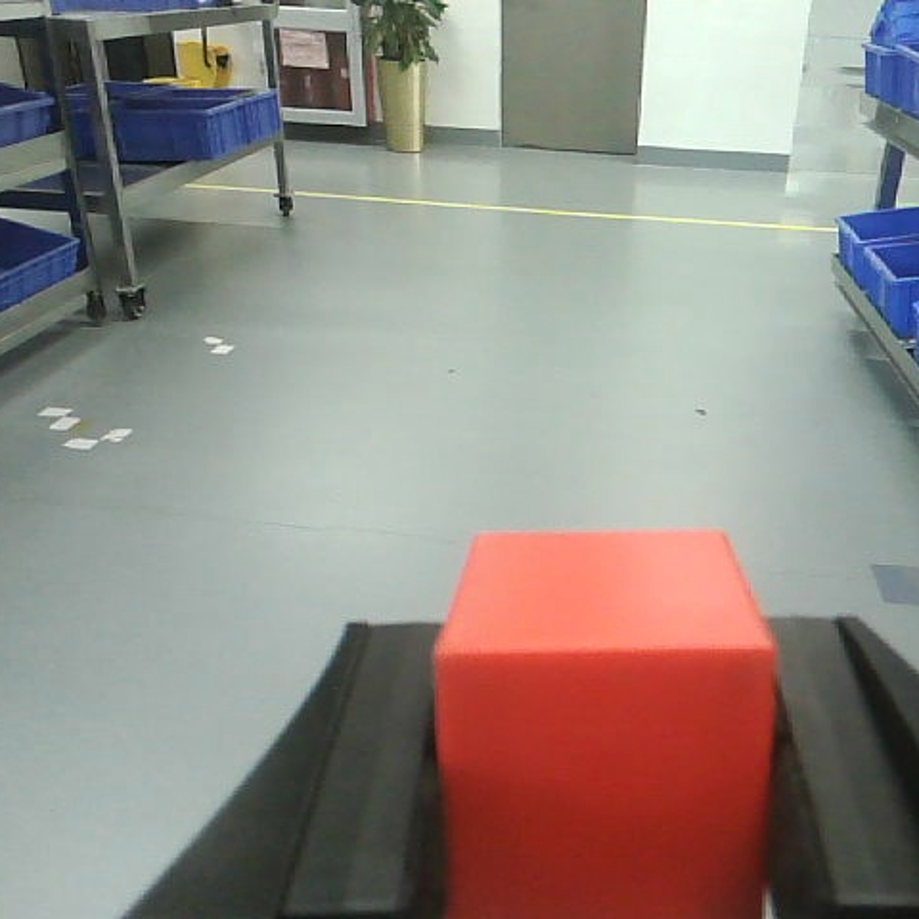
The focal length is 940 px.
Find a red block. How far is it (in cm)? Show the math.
Location: (607, 659)
Edge pixels: (437, 725), (772, 725)
Size in pixels = 772 − 437 = 335 px
Actual size ≈ 3.2 cm
Depth = focal length × actual size / size in pixels = 940 × 3.2 / 335 = 9.0 cm
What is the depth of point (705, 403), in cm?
256.8
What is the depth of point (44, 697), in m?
1.46
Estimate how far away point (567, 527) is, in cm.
195.9
